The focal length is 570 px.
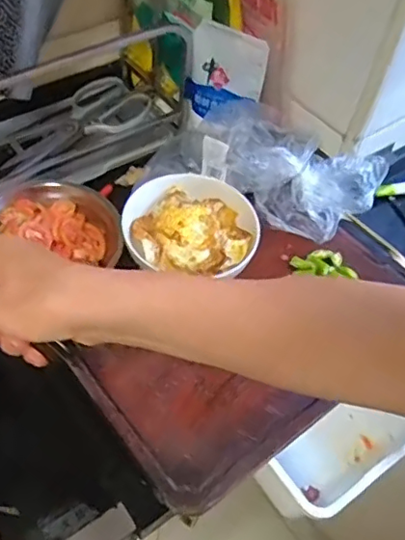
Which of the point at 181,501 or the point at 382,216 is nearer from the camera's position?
the point at 181,501

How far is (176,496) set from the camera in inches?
20.25

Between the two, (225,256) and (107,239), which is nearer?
(225,256)

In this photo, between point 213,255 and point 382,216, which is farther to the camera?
point 382,216

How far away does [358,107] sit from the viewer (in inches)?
27.72

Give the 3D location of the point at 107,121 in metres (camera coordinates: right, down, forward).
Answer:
(-0.130, -0.204, 0.770)

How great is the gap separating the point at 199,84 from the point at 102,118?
138 mm

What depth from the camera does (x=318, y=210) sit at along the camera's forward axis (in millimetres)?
722

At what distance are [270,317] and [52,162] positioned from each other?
51.9cm

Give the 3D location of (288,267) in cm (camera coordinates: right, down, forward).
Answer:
(10.4, -0.3, 69.6)

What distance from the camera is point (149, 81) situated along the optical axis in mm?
852

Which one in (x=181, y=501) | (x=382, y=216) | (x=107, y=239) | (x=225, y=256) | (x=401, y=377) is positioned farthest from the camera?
(x=382, y=216)

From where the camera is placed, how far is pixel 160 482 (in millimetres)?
520

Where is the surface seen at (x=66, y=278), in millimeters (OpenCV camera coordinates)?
(-81, 5, 331)

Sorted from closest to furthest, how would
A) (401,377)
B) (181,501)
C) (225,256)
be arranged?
(401,377) < (181,501) < (225,256)

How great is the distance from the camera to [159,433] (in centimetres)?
54.7

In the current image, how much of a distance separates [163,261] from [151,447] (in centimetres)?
20.3

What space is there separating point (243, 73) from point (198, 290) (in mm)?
480

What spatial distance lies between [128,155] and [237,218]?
0.196 meters

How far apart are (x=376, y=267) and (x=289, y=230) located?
0.368ft

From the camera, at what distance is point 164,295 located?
327 mm

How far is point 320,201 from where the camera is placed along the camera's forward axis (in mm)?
712

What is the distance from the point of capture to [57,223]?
0.665 m
